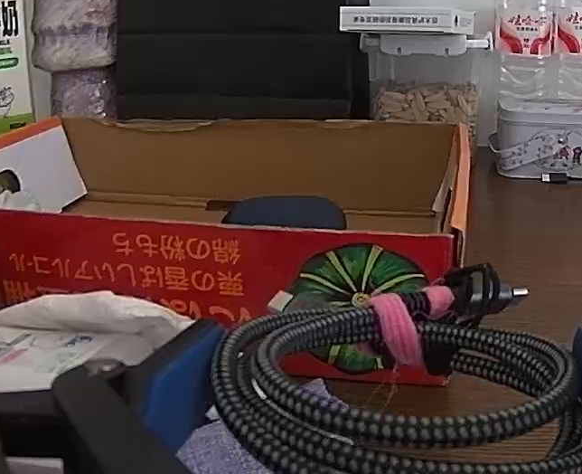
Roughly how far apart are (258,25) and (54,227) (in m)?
0.396

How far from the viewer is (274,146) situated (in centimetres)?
49.6

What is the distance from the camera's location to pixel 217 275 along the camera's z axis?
0.282 metres

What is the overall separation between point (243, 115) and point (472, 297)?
535 millimetres

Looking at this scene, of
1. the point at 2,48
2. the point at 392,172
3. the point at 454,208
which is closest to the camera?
the point at 454,208

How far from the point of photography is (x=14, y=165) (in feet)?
1.542

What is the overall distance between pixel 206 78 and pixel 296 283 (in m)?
0.435

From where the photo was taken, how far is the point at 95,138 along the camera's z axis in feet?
1.745

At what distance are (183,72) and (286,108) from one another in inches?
4.59

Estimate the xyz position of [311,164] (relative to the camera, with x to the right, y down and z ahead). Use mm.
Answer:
(15, -53, 493)

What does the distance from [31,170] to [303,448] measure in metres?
0.441

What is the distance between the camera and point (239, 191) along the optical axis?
516 mm

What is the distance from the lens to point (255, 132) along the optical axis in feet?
1.622

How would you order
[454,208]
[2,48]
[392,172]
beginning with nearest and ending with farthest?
1. [454,208]
2. [392,172]
3. [2,48]

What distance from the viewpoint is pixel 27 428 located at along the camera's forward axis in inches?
3.45

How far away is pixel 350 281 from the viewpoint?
0.268 m

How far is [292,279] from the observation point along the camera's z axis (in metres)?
0.273

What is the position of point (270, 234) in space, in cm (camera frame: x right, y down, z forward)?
(-0.8, -0.1, 26.7)

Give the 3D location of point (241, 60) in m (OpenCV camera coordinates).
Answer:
(-0.051, -0.171, 0.643)

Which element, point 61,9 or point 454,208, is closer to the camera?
point 454,208

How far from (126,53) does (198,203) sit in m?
0.249
